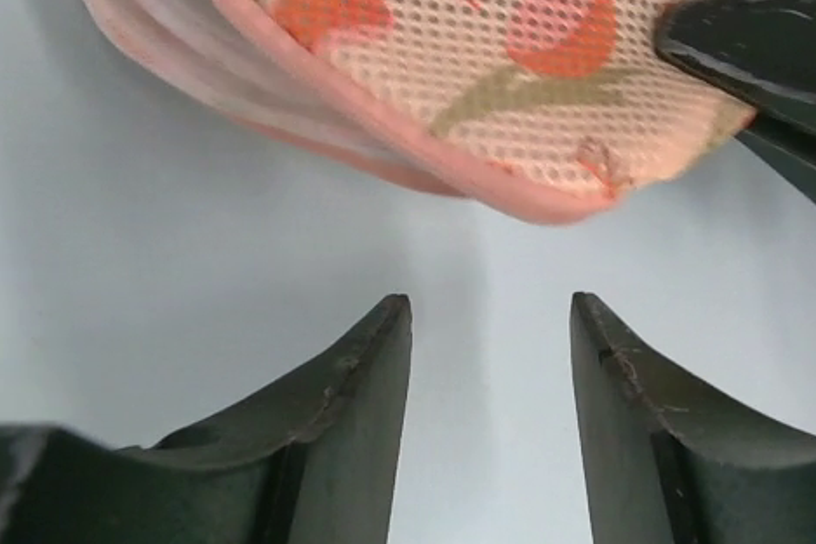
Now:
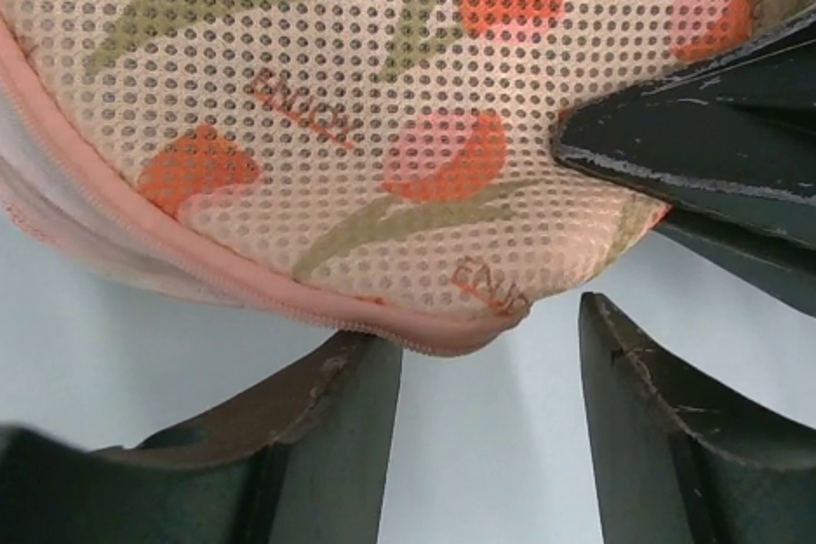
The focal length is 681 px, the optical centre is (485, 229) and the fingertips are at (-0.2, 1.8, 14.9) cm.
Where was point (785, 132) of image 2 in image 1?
out of view
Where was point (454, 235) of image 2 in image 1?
[575, 114]
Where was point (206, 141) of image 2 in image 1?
out of view
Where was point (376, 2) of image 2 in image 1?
out of view
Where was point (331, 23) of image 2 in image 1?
out of view
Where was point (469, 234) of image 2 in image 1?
[587, 115]
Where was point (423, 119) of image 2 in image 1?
out of view
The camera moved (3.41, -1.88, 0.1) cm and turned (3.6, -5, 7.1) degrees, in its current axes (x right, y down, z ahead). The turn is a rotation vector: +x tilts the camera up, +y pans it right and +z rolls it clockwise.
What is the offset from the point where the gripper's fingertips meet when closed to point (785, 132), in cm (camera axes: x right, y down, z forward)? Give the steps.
In image 1: out of view, so can't triangulate
Estimated depth ≈ 13.4 cm
Right of the camera = (x - centre x) × depth / focal length = (785 - 485) × 13.4 / 681 = 5.9 cm
Down from the camera = (y - centre y) × depth / focal length = (132 - 229) × 13.4 / 681 = -1.9 cm
From the fingertips = (right, down, depth) - fingertips = (5.9, -1.9, 13.4) - (-0.2, 1.8, 14.9) = (6.1, -3.7, -1.5) cm
Would the fingertips close on that exact spot? no
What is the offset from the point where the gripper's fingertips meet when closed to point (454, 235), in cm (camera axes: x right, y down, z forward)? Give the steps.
In image 1: (575, 114)
Lens distortion: small
Corrected for the turn = (575, 114) rotated by (-3.6, 5, -7.1) degrees = (623, 142)
Disparity in x = 623 - 454 = 169 px
Pixels from centre = 623 - 485 = 138 px
Depth = (focal length × move right - pixels from centre × move ahead) / disparity = (681 × 3.41 - 138 × 0.1) / 169 = (2322.21 - 13.8) / 169 = 2308.41 / 169 = 13.7 cm
Right of the camera = (x - centre x) × depth / focal length = (454 - 485) × 13.7 / 681 = -0.6 cm
Down from the camera = (y - centre y) × depth / focal length = (235 - 229) × 13.7 / 681 = 0.1 cm
From the fingertips = (right, down, depth) - fingertips = (-0.6, 0.1, 13.7) - (-0.2, 1.8, 14.9) = (-0.4, -1.7, -1.2) cm
Would the fingertips close on that exact spot? no
